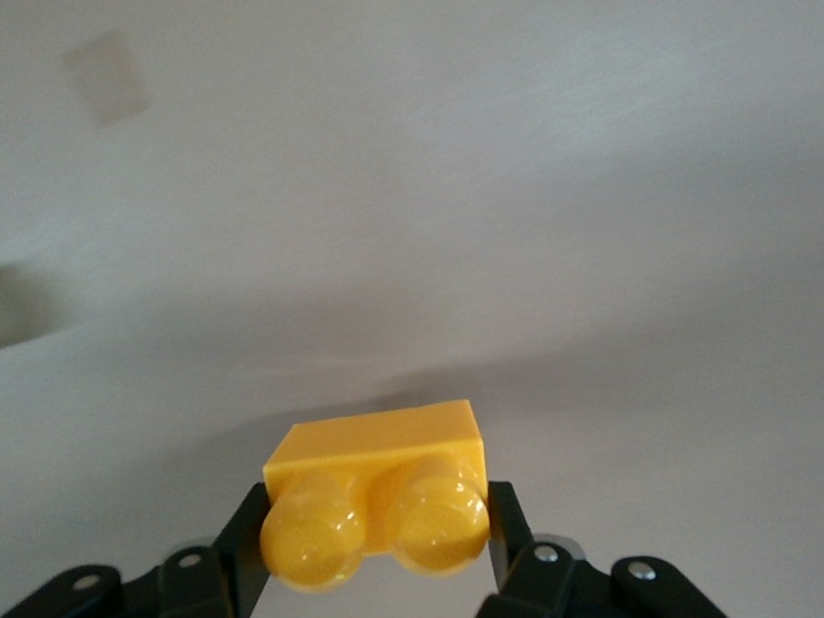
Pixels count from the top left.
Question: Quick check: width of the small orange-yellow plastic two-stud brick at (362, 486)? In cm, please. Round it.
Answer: About 6cm across.

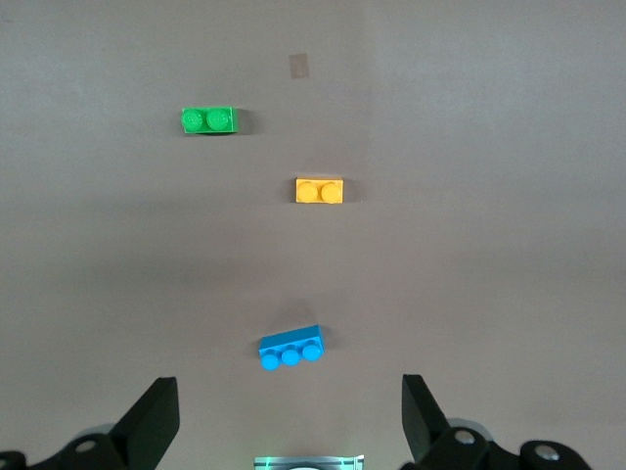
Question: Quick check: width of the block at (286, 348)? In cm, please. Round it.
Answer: About 5cm across.

